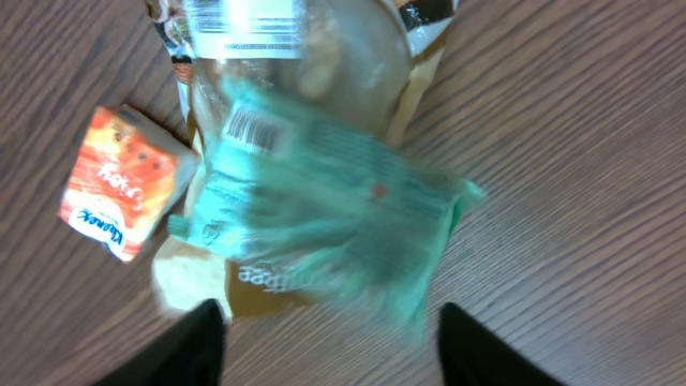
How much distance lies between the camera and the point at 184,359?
6.9 centimetres

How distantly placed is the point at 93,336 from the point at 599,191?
36.8cm

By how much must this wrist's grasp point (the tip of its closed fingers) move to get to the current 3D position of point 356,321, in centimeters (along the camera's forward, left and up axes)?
(16.1, -1.2, -6.0)

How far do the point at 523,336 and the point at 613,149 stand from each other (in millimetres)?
149

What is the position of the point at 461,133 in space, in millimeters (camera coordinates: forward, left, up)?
(206, -72, 34)

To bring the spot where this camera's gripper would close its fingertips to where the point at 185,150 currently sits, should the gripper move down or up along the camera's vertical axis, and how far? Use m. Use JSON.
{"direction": "up", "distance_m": 0.058}

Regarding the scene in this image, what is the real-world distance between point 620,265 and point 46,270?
1.303 feet

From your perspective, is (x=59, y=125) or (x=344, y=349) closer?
(x=59, y=125)

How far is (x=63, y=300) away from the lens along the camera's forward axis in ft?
0.801

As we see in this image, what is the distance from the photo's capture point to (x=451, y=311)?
8.6 centimetres

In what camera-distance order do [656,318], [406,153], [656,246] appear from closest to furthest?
[406,153] < [656,246] < [656,318]

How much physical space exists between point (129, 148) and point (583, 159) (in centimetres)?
26.3

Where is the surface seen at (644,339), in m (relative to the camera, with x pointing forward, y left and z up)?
(0.267, -0.236, -0.114)

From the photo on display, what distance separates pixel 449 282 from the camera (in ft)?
0.801

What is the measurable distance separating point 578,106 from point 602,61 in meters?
0.026

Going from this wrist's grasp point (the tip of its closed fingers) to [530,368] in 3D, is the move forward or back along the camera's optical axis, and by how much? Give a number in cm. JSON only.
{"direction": "back", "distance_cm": 3.4}

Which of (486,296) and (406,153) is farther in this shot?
(486,296)

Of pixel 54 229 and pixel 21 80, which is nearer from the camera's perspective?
pixel 21 80

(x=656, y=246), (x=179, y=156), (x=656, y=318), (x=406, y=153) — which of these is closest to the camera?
(x=179, y=156)

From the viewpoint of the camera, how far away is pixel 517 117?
203 millimetres

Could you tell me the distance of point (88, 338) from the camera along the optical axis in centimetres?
25.7

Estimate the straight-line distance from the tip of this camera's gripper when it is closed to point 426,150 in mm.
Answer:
139

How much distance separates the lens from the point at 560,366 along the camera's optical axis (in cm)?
27.6

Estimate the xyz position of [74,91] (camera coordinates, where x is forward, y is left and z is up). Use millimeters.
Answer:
(193, 149, 56)

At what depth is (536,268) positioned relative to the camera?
24.1cm

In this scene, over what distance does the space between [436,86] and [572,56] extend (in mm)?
76

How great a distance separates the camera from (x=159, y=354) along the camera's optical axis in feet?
0.207
